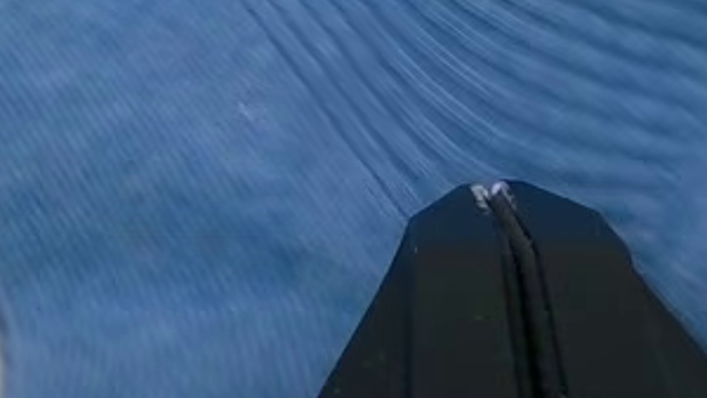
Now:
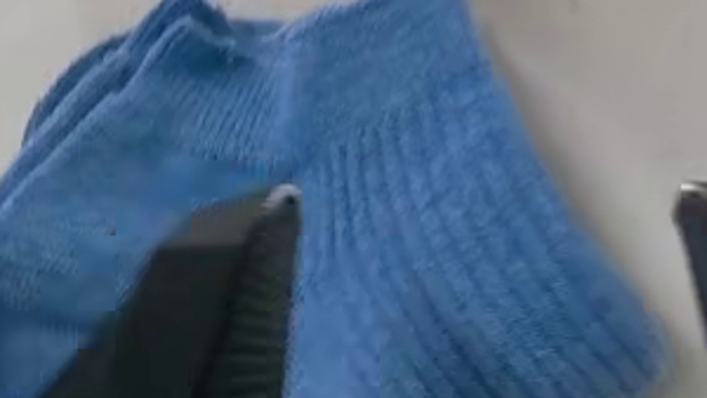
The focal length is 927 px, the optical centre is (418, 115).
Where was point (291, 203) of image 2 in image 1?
on the gripper
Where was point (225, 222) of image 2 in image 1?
on the gripper
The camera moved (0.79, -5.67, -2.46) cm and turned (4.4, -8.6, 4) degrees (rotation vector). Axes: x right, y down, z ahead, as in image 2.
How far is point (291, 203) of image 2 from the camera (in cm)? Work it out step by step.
Match in image 1: it moves with the camera, so can't triangulate
Estimated depth ≈ 9.9 cm
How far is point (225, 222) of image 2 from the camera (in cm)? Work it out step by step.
Match in image 1: it moves with the camera, so can't triangulate
Estimated depth ≈ 8.2 cm
